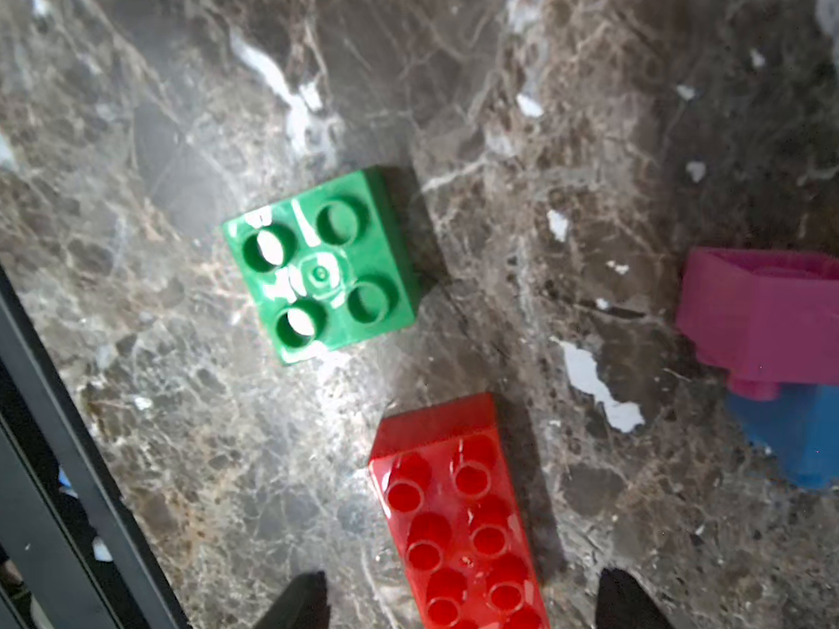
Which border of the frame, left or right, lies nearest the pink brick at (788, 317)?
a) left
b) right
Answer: b
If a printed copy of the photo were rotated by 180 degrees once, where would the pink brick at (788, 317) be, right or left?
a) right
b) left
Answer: b
